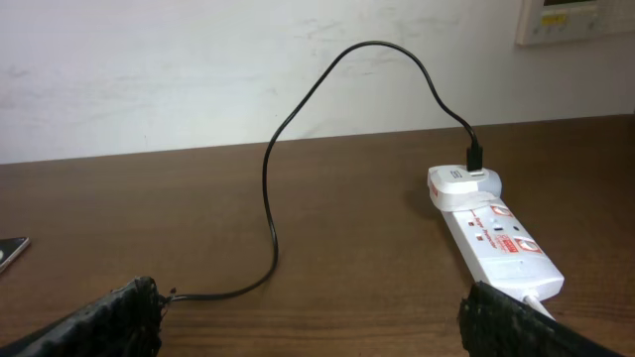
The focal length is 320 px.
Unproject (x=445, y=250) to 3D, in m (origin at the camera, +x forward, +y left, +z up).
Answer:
(0.336, -0.137, -0.076)

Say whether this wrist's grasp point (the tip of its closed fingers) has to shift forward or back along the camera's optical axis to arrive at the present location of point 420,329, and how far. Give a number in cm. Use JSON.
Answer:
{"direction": "forward", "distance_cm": 16.7}

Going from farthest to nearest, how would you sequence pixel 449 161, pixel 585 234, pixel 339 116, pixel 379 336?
pixel 339 116 > pixel 449 161 > pixel 585 234 > pixel 379 336

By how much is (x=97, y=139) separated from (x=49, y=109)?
0.095 metres

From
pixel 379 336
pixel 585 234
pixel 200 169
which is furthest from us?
pixel 200 169

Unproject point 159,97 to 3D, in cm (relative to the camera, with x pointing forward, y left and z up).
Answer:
(58.9, 28.6, 14.7)

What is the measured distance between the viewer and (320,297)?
0.980ft

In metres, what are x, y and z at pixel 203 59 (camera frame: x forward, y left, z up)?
(0.557, 0.192, 0.204)

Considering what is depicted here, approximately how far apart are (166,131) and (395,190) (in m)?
0.449

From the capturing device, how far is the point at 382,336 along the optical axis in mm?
259

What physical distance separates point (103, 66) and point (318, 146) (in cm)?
40.6

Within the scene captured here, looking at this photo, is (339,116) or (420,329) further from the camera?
(339,116)

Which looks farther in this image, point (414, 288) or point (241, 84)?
point (241, 84)

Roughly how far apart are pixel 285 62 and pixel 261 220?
0.963 feet

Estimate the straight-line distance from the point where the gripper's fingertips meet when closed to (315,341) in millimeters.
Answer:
193

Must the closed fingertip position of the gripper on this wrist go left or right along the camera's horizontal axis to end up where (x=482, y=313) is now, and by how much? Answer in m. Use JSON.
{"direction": "right", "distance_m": 0.045}

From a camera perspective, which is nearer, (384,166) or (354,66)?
(384,166)

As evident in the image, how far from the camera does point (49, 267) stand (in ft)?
1.218

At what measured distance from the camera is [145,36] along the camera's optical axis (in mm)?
539

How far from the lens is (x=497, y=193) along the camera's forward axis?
0.344 m

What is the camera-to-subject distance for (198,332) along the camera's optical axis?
0.913 ft

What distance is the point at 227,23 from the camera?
52.9cm

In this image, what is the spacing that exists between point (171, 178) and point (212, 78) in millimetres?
191

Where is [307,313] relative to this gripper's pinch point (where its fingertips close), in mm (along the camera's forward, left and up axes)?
(190, 7, -86)

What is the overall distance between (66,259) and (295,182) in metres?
0.300

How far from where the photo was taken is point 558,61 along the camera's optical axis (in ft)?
1.804

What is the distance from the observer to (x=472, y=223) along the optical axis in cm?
32.8
